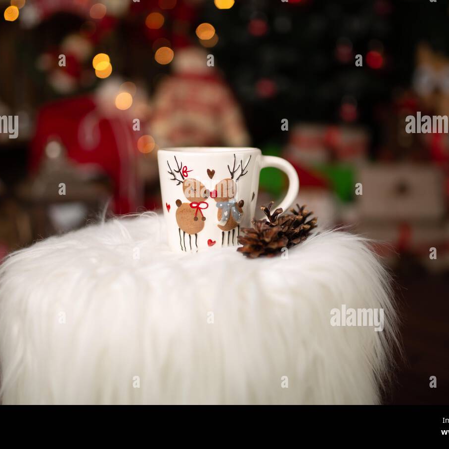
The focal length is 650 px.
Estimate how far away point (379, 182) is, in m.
1.62
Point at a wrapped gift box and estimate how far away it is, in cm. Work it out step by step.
Location: (401, 193)
Endpoints: (362, 192), (443, 195)
Size in pixels = √((443 − 362)² + (195 − 192)²) = 81 px
Actual size ≈ 20.1 cm
Depth = focal length × actual size / size in pixels = 650 × 20.1 / 81 = 161.3 cm
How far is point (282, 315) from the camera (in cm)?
51.9
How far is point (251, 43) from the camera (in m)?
2.02
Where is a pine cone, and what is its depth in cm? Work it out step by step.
Location: (276, 232)
Endpoints: (237, 249), (314, 217)
Size in pixels = √((314 − 237)² + (249 − 217)²) = 83 px
Actual size ≈ 7.4 cm
Depth = focal length × actual size / size in pixels = 650 × 7.4 / 83 = 58.0 cm
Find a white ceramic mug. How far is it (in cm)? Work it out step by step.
Location: (213, 194)
Endpoints: (164, 214), (288, 161)
Size in pixels = √((288 − 164)² + (214 − 161)²) = 135 px
Actual size ≈ 12.3 cm
Depth = focal length × actual size / size in pixels = 650 × 12.3 / 135 = 59.2 cm
